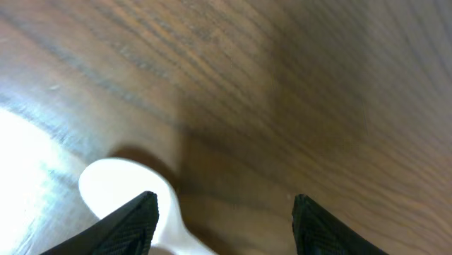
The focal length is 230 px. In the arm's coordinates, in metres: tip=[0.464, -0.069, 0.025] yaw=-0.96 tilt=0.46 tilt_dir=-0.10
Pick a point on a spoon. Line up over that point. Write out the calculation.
Spoon: at (115, 179)
Going straight down, the gripper lands at: (203, 182)
Error right in the image ≈ -0.046 m
Error up in the image ≈ 0.006 m
Image right, in the arm's axes = (cos(yaw), sin(yaw)) = (cos(-0.96), sin(-0.96)) = (0.574, -0.819)
Image up, in the arm's axes = (-sin(yaw), cos(yaw)) = (0.819, 0.574)
Move = error right · image right + error up · image up = -0.046 · (0.574, -0.819) + 0.006 · (0.819, 0.574) = (-0.021, 0.041) m
Target = tip + move = (0.464, -0.069) + (-0.021, 0.041) = (0.443, -0.028) m
Distance to move = √((-0.021)² + 0.041²) = 0.046 m
Lined up before the move (within 0.02 m)? 0.046 ≥ 0.02, so no
